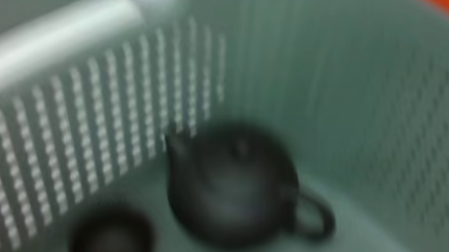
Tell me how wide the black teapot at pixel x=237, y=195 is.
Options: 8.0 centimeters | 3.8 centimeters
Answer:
8.0 centimeters
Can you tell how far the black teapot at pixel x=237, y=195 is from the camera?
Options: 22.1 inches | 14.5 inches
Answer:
14.5 inches
